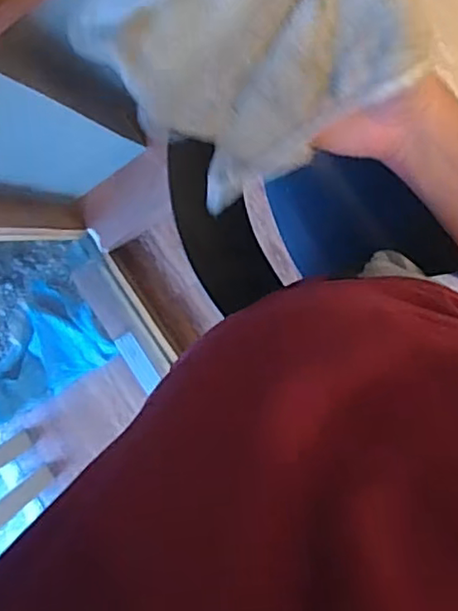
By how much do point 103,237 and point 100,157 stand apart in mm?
182

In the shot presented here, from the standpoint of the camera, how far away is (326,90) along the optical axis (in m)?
0.335

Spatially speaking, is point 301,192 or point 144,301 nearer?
point 301,192

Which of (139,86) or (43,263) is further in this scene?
(43,263)

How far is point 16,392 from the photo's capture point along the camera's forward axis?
5.133ft

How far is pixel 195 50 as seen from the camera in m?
0.313

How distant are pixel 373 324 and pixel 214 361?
0.100 meters

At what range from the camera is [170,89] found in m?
0.328

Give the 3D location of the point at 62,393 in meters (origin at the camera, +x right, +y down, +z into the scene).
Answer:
(-0.416, 0.216, 1.604)

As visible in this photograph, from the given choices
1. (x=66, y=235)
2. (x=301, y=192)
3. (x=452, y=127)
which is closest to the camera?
(x=452, y=127)

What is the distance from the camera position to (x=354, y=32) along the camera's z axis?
31.6 centimetres

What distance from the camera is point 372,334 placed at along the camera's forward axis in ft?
1.211

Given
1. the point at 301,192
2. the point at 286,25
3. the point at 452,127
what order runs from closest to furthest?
the point at 286,25 < the point at 452,127 < the point at 301,192

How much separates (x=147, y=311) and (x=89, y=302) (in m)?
0.146

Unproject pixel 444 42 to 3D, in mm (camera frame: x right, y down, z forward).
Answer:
(254, -309, 695)

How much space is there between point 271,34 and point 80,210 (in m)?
1.112

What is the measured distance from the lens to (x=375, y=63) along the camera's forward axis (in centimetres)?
31.7

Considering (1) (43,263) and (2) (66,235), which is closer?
(2) (66,235)

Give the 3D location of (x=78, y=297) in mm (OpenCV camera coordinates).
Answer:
(-362, -21, 1512)

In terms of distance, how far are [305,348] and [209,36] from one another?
18.4cm

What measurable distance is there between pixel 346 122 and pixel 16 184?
1.038 m

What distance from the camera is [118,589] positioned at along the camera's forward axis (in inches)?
9.68

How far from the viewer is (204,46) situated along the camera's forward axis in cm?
31.2
